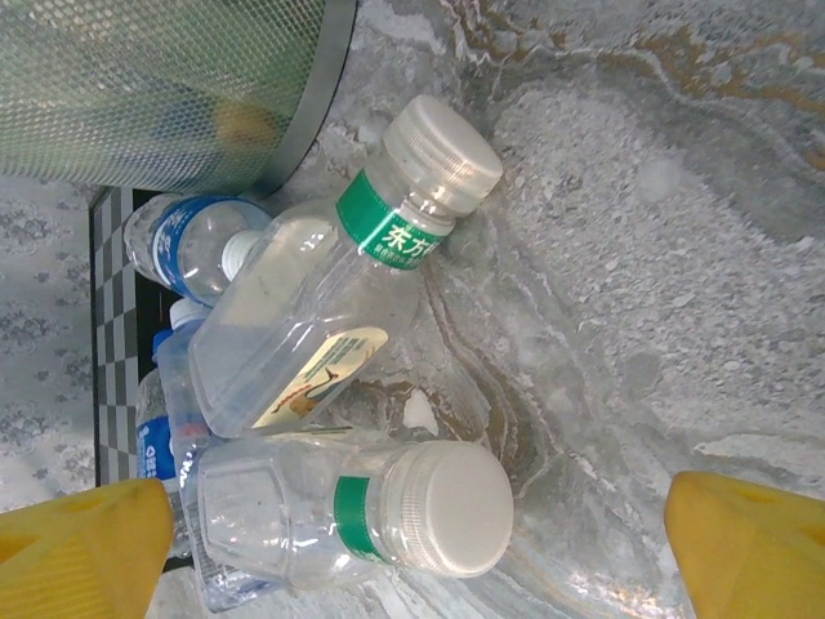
Question: sideways move needed to align with the white-capped bottle at column 328, row 284?
Answer: 3.2 centimetres to the left

Question: How far off are the gripper fingertips from the blue label at column 156, row 463?
Answer: 29.2 centimetres

Question: If the hand keeps moving straight where it points, how far until the fingertips are level with the white-capped bottle at column 328, row 284?
Answer: 10.0 centimetres

